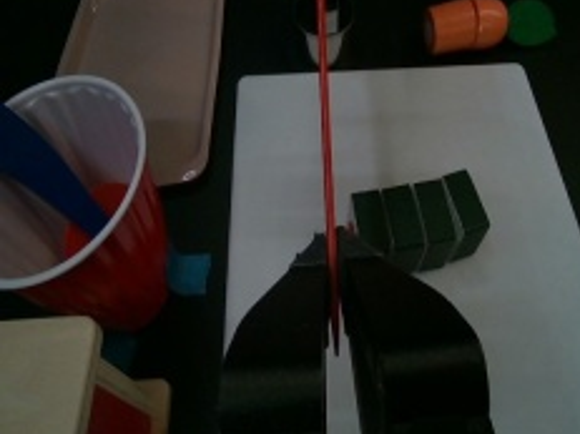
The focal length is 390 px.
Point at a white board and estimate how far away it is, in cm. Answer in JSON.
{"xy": [566, 407], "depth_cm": 23.5}
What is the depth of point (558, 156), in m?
0.309
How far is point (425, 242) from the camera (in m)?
0.242
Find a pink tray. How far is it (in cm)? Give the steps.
Location: (151, 28)
Opposite edges: (61, 63), (216, 76)
Span in pixels = sqrt((216 - 61)^2 + (76 - 63)^2) = 156 px
True span: about 13.9 cm
Depth = focal length * true span / span in pixels = 390 * 13.9 / 156 = 34.8 cm
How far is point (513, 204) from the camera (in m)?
0.292
